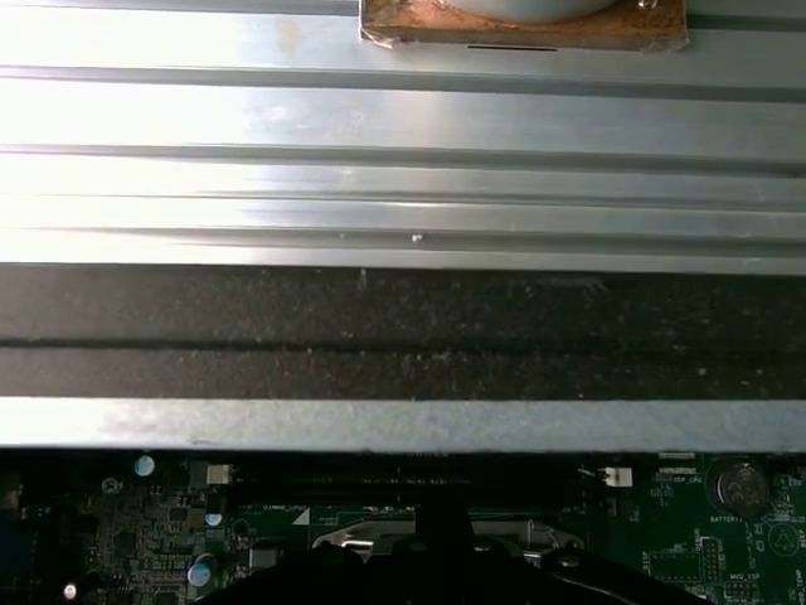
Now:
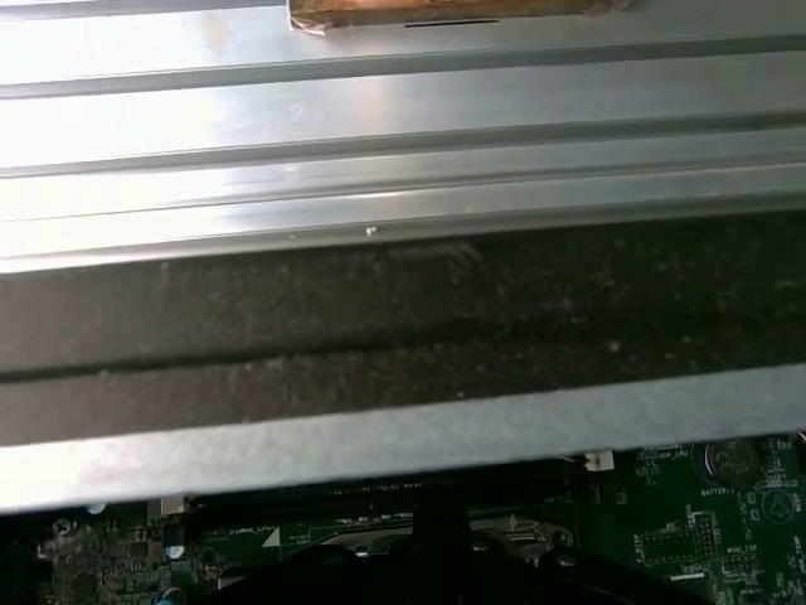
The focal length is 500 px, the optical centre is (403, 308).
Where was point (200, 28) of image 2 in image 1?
[274, 30]
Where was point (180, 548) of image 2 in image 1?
[218, 517]
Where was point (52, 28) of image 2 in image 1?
[137, 19]
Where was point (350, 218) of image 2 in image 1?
[399, 224]
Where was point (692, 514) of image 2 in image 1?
[699, 538]
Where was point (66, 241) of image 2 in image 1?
[131, 219]
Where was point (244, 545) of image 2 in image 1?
[276, 520]
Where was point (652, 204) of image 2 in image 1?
[688, 239]
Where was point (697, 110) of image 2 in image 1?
[739, 153]
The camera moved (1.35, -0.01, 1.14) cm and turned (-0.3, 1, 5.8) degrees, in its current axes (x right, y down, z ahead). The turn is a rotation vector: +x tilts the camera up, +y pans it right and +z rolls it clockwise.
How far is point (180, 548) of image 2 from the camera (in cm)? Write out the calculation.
In image 1: (218, 517)
Lens distortion: small
Corrected for the turn = (218, 517) rotated by (0.3, -1, -5.8) degrees = (231, 533)
Parallax in x = 231 − 180 = 51 px
Pixels from centre = 231 − 403 = -172 px
Depth = (focal length × move right − pixels from centre × move ahead) ÷ parallax = (500 × 1.35 − (-172) × 1.14) ÷ 51 = (675 − (-196.08)) ÷ 51 = 871.08 ÷ 51 = 17.1 cm
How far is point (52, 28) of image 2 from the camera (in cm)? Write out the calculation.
In image 1: (137, 19)
Lens distortion: small
Corrected for the turn = (137, 19) rotated by (0.3, -1, -5.8) degrees = (96, 42)
Parallax in x = 96 − 52 = 44 px
Pixels from centre = 96 − 403 = -307 px
Depth = (focal length × move right − pixels from centre × move ahead) ÷ parallax = (500 × 1.35 − (-307) × 1.14) ÷ 44 = (675 − (-349.98)) ÷ 44 = 1024.98 ÷ 44 = 23.3 cm
